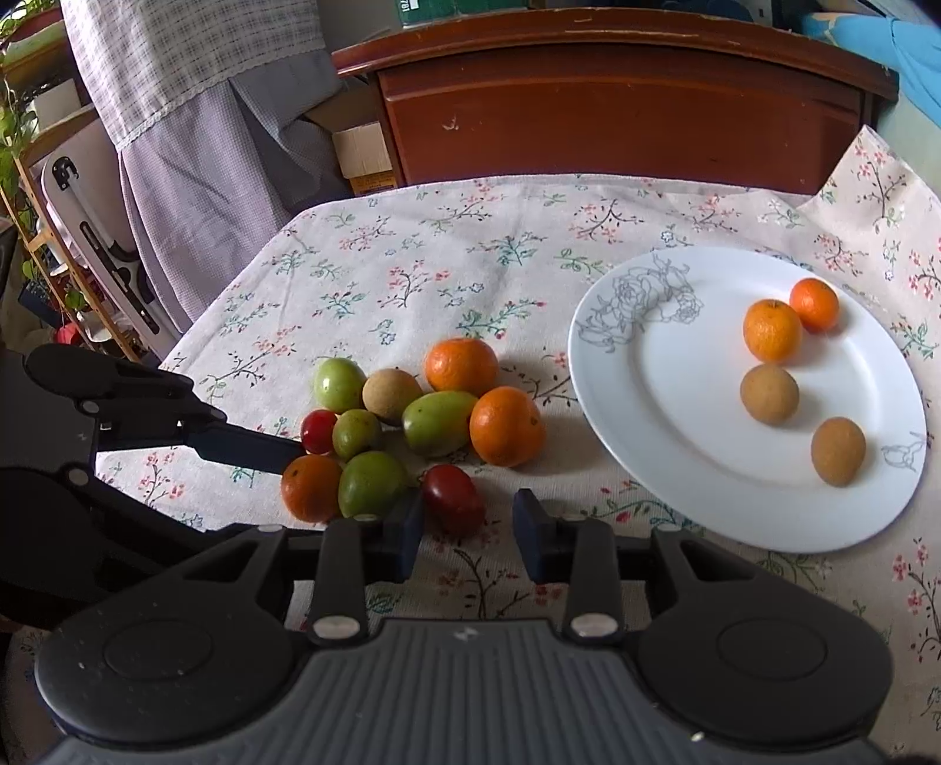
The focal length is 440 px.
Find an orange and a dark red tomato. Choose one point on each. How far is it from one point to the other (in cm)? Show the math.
Orange: at (312, 488), depth ~ 17.0 cm
Dark red tomato: at (453, 497), depth ~ 15.8 cm
Gap in the image plane ~ 5.8 cm
Depth gap = 17.0 - 15.8 = 1.2 cm
Total distance = sqrt(gap in the image plane**2 + depth gap**2) = sqrt(5.8**2 + 1.2**2) = 5.9 cm
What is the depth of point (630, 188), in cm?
32.8
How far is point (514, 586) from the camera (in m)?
0.148
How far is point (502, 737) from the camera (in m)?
0.038
